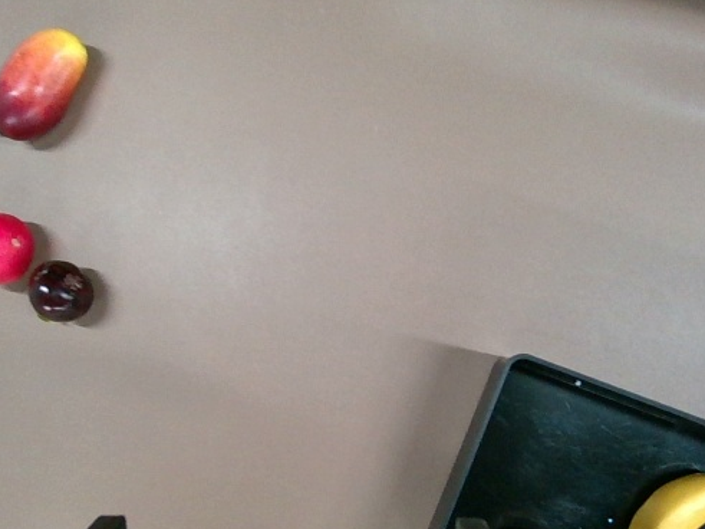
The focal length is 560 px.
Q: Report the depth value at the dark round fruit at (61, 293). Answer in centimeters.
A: 53.8 cm
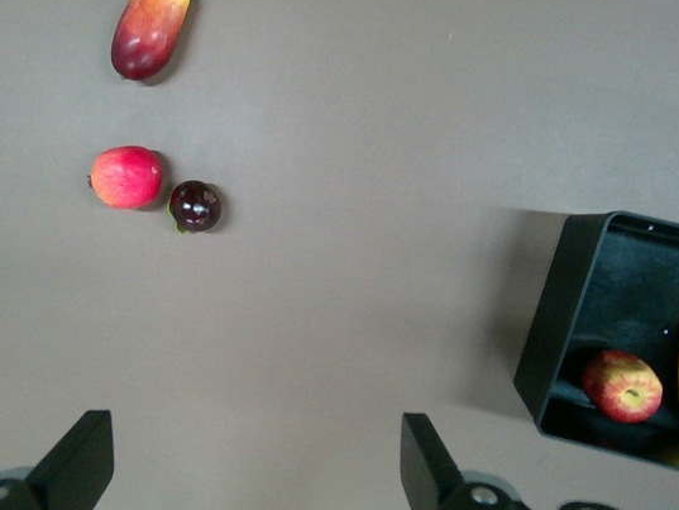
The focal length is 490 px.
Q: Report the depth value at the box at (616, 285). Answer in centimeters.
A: 57.2 cm
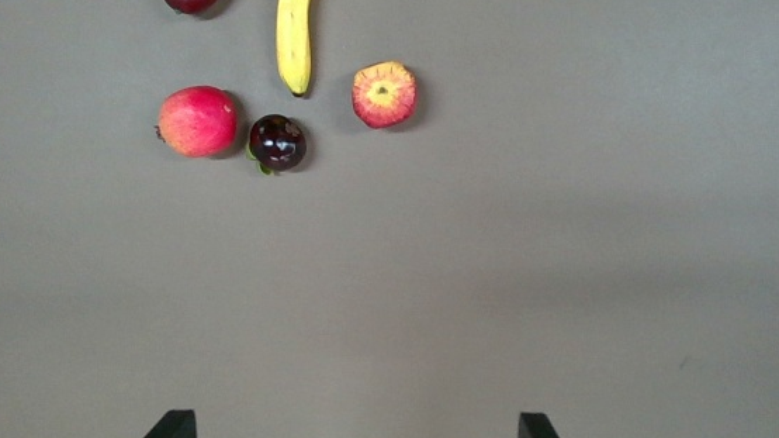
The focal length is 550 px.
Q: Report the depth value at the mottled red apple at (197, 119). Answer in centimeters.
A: 55.6 cm
